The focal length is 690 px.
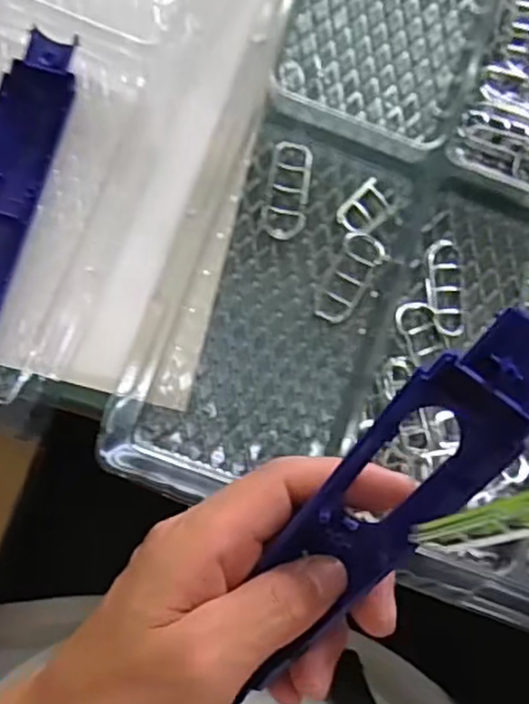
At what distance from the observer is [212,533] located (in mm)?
227

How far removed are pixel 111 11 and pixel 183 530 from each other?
30.1 centimetres

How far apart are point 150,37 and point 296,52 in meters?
0.08

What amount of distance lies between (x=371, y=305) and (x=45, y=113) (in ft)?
0.65

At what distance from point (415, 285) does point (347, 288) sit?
40mm

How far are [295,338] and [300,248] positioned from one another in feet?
0.16

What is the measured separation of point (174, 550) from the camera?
8.81 inches

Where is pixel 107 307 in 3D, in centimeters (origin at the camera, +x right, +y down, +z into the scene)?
(-8.7, -2.4, 37.4)

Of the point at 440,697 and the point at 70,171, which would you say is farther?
the point at 440,697

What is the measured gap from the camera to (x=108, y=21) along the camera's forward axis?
1.285ft

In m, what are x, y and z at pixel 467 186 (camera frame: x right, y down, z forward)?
(0.113, -0.091, 0.407)

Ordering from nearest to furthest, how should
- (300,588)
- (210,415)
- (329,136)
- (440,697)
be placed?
(300,588) → (210,415) → (329,136) → (440,697)

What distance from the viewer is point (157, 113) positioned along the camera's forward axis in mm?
384

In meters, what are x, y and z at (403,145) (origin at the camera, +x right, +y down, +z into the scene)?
(0.077, -0.114, 0.405)

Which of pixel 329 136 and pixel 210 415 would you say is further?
pixel 329 136

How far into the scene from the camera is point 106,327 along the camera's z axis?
373mm

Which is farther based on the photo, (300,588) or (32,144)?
(32,144)

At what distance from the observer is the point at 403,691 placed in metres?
0.48

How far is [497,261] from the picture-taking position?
404 mm

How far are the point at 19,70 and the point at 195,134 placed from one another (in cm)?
9.9

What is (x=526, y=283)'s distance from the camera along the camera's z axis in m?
0.40

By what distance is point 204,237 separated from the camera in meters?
0.36

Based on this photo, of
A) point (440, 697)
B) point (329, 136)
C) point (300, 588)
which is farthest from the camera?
point (440, 697)
